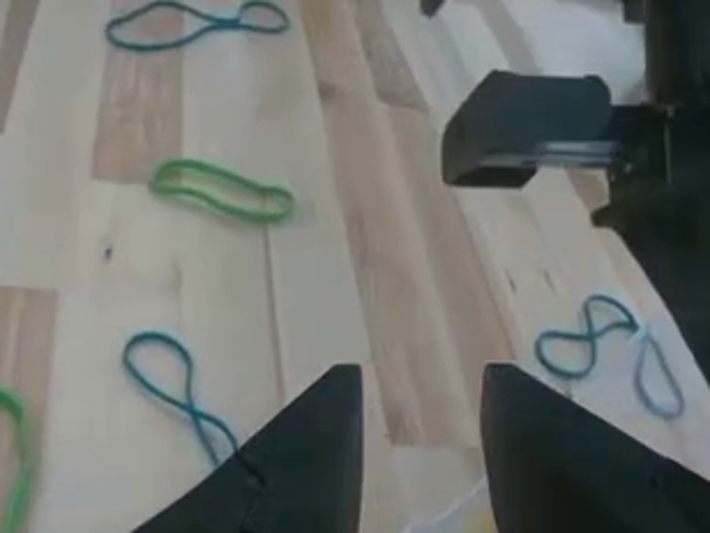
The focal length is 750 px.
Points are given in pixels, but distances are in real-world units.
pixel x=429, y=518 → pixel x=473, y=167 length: 164 millimeters
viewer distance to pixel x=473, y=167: 201 millimeters
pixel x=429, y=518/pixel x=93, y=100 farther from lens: Pixel x=93, y=100
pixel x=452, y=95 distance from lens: 549 millimeters
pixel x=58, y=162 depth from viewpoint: 377 millimeters
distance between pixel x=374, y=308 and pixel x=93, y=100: 198 millimeters
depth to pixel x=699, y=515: 63 millimeters
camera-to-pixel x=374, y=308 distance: 375 millimeters
